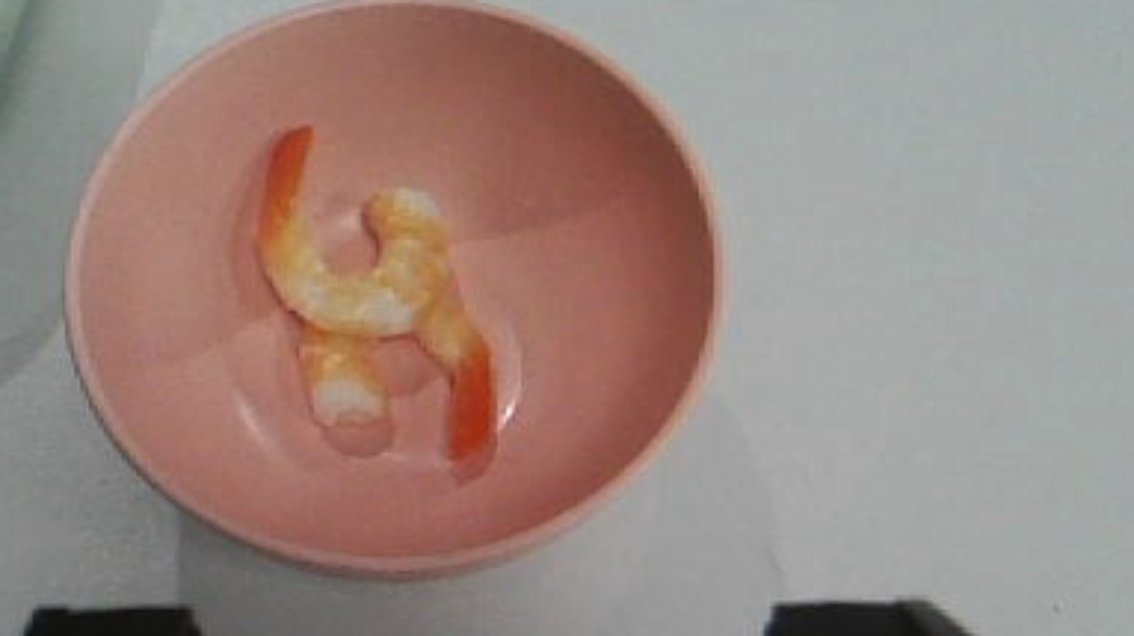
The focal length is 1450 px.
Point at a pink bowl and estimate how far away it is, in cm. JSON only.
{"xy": [561, 173], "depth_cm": 33.9}
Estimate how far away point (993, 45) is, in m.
0.397
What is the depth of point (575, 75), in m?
0.324
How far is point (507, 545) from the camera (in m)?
0.271
